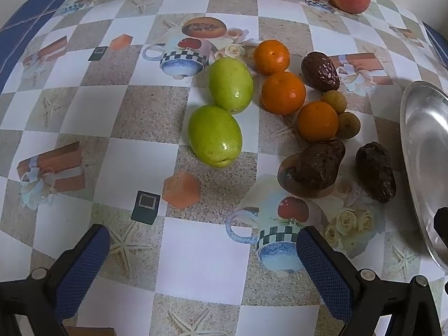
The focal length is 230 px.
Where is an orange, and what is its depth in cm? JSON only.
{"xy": [283, 90], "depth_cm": 16.9}
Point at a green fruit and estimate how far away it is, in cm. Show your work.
Location: (214, 132)
Endpoints: (208, 105), (222, 167)
Apparent size = √((222 - 208)² + (167 - 105)²) = 64 px
True size ≈ 4.7 cm
Distance = focal length · true size / apparent size = 230 · 4.7 / 64 = 16.9 cm
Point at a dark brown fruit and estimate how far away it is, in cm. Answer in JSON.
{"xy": [373, 159], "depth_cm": 14.6}
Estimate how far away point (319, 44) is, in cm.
21.8
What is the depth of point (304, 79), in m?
0.206
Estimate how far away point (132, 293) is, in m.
0.149
